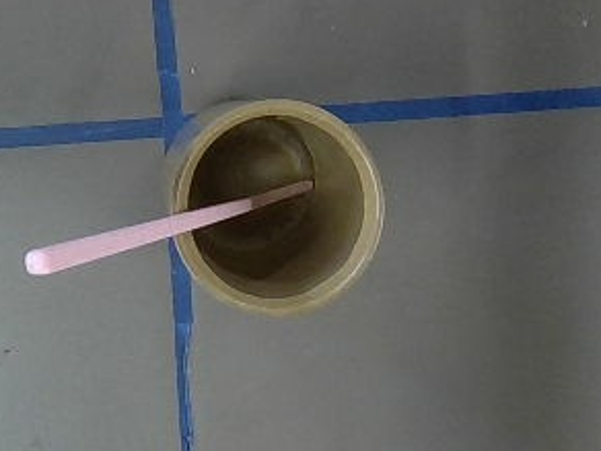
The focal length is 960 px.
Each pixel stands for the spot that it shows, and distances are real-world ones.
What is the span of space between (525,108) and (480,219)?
60 mm

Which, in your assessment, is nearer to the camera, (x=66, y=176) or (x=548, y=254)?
(x=66, y=176)

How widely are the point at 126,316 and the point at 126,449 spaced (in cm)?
7.3

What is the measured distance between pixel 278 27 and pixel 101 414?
0.219 m

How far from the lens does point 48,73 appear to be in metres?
0.468

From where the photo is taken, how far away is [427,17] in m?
0.495

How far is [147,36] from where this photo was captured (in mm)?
474

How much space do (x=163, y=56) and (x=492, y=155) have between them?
17.6cm

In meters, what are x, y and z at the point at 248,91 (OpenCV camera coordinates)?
(-0.027, -0.067, 0.485)

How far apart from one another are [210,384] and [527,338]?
171 millimetres

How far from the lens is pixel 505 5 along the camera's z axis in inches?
19.70

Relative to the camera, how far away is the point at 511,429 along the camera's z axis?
1.743 ft

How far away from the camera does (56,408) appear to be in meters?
0.490

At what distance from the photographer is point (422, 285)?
1.683 feet

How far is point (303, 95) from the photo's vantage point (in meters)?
0.490

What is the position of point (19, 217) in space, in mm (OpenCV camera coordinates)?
(-142, -5, 474)

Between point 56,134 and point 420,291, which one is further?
point 420,291

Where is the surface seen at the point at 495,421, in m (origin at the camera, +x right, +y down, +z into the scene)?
(0.105, 0.106, 0.529)

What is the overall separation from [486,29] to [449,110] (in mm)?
43

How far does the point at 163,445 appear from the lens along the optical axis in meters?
0.502
